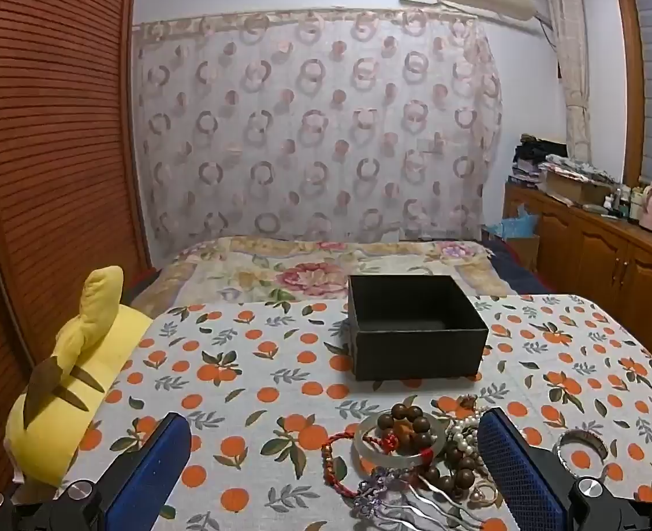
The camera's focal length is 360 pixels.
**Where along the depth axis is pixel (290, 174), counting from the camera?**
213.3 cm.

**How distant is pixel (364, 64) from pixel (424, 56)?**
38.4 cm.

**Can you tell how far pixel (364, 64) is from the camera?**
191.8 cm.

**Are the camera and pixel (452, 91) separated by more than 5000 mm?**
No.

